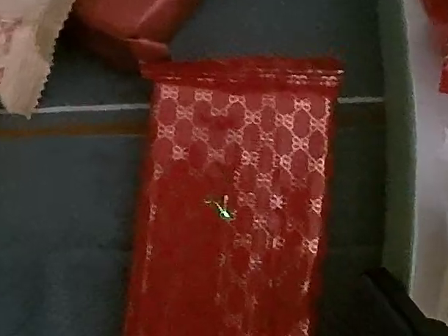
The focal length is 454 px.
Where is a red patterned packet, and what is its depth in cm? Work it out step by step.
Location: (229, 199)
Edges: (132, 242), (321, 260)
Span in pixels = sqrt((321 - 132)**2 + (260 - 242)**2) = 190 px
True span ~ 5.4 cm
Distance from the camera = focal length * true span / span in pixels = 454 * 5.4 / 190 = 12.9 cm
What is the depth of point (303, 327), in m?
0.115
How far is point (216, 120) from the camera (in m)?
0.129
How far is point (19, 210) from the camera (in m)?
0.135
